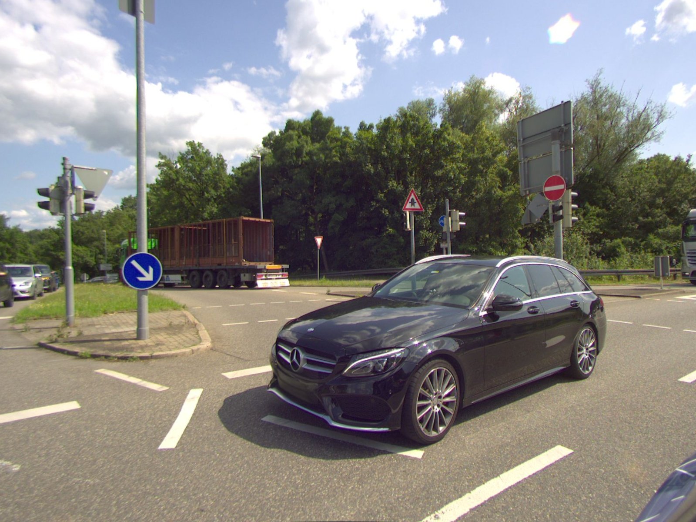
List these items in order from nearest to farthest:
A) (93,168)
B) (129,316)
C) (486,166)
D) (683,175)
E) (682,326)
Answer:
(682,326) → (93,168) → (129,316) → (486,166) → (683,175)

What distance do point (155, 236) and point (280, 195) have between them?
9425 millimetres

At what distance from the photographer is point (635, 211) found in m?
38.1

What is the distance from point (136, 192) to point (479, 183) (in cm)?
3225

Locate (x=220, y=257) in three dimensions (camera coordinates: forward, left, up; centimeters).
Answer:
(2443, 721, 19)

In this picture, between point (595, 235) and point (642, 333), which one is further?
point (595, 235)

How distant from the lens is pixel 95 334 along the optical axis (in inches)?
327

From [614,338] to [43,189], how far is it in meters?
11.4

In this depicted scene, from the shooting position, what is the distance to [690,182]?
122 feet

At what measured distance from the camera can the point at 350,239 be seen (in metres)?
33.6

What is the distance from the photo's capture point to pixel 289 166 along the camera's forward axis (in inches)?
1266

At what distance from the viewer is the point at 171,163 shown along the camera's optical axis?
3601 centimetres

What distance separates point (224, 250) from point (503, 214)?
1878 centimetres

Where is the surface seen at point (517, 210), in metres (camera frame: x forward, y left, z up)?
(28.45, -11.16, 3.18)

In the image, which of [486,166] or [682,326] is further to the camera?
[486,166]

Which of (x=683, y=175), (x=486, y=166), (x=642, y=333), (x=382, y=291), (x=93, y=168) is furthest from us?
(x=683, y=175)

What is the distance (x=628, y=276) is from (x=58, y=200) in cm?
2692

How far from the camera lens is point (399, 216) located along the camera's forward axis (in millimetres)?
29235

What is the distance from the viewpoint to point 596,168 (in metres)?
40.1

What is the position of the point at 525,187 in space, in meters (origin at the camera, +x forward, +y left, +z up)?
(14.04, -5.76, 2.30)

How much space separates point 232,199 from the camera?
37186 millimetres

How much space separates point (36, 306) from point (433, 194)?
2363 centimetres

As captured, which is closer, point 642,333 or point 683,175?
point 642,333
